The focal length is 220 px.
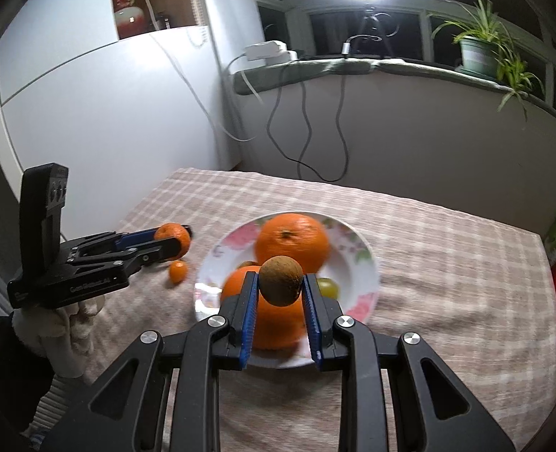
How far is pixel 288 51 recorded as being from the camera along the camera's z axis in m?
0.489

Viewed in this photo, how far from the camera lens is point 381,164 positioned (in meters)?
0.551

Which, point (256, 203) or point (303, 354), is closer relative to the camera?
point (303, 354)

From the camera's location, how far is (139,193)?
471mm

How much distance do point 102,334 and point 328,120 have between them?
650 millimetres

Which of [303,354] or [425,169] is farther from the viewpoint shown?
[425,169]

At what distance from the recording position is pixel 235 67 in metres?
0.575

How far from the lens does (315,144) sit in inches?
23.56

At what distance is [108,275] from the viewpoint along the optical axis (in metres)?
0.121

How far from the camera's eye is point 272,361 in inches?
5.74

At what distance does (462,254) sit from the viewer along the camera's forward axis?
0.204m

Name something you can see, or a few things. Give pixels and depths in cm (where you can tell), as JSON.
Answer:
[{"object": "flowered white plate", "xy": [370, 283], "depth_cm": 18.0}, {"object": "small brown round fruit", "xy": [281, 280], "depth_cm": 11.0}, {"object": "green grape", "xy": [329, 286]}]

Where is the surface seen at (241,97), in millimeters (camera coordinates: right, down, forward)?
(-114, -403, 607)

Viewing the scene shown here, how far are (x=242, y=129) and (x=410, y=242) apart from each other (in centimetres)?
64.5

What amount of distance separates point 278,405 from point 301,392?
0.022 metres

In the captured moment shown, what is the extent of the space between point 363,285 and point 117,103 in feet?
1.880

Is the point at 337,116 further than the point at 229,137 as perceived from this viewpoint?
No

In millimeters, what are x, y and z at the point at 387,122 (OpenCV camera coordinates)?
(273, -257, 462)
